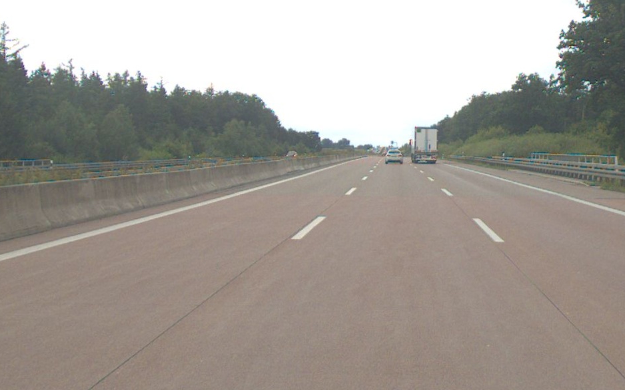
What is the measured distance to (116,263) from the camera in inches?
577

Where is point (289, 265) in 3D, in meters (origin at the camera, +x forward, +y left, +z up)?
(14.33, 0.29, -0.89)

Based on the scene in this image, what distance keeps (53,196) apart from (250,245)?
5.44 m

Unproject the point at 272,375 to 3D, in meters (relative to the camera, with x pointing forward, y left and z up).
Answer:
(7.50, 0.27, -1.18)

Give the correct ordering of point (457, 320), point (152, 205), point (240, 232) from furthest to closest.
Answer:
1. point (152, 205)
2. point (240, 232)
3. point (457, 320)

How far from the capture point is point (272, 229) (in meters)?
20.7

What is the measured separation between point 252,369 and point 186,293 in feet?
13.0

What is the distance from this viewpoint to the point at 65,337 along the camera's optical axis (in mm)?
9039

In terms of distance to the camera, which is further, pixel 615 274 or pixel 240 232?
pixel 240 232

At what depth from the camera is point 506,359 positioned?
313 inches

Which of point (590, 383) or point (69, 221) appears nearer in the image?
point (590, 383)

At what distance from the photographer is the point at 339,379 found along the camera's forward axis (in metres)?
7.27

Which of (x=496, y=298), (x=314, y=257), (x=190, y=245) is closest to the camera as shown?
(x=496, y=298)

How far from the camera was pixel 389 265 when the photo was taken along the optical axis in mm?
14379

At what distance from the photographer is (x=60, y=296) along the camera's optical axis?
37.6ft

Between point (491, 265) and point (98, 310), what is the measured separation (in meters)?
5.94

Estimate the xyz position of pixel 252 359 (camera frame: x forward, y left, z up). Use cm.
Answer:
(801, 43, -115)

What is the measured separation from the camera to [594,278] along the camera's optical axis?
12848mm

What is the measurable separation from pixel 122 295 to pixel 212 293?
0.93 meters

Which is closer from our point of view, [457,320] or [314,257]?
[457,320]

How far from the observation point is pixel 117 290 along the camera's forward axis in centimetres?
1190

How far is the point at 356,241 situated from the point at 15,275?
6.40 meters

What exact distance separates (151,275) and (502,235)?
7912 mm
